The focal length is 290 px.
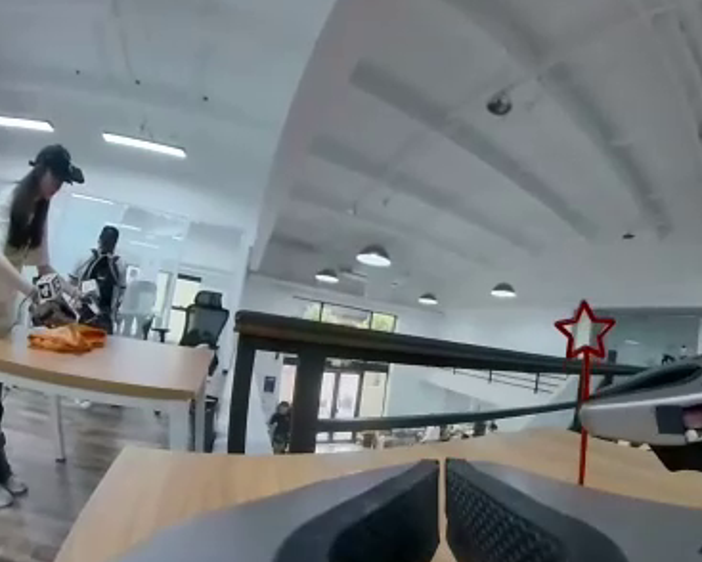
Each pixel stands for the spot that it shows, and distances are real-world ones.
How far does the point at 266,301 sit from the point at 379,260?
399.8 centimetres

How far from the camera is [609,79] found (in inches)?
70.87

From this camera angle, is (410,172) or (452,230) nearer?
(410,172)

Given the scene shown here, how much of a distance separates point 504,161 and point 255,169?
4242 millimetres

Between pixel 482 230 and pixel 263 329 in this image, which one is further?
pixel 482 230

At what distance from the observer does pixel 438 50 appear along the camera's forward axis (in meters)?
2.45

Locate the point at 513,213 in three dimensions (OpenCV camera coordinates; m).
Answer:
(3.136, -1.444, 5.087)

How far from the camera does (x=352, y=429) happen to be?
29.31 inches

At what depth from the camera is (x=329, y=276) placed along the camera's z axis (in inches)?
280.56

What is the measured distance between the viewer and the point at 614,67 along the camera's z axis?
1658 mm

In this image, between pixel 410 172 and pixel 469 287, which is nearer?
pixel 410 172

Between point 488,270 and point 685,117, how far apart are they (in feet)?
19.23

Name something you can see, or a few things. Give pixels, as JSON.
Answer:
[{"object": "star", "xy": [584, 331]}, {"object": "person", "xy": [23, 272]}]

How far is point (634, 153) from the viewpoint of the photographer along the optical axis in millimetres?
2426

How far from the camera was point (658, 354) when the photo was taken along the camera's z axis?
11.642ft

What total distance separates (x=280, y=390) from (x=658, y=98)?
9833 millimetres

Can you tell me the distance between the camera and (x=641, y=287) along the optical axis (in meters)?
3.77

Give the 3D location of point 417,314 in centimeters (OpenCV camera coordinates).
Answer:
(198.4, 100.8, 854.5)
